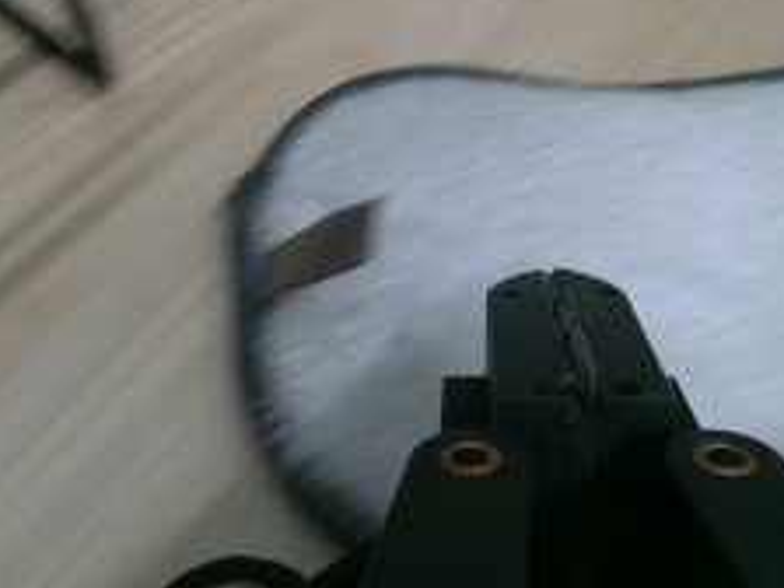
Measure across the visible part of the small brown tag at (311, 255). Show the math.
Actual size ≈ 2.5 cm
Opposite edges: (256, 284), (375, 224)
Apparent size = √((375 − 256)² + (284 − 224)²) = 133 px
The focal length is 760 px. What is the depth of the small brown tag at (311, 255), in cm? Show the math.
Distance from the camera = focal length × actual size ÷ apparent size = 760 × 2.5 ÷ 133 = 14.3 cm
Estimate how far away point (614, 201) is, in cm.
15.8
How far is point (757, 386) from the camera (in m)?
0.15
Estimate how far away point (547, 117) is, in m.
0.17
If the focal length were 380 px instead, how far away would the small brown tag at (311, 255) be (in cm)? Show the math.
Distance from the camera = focal length × actual size ÷ apparent size = 380 × 2.5 ÷ 133 = 7.1 cm
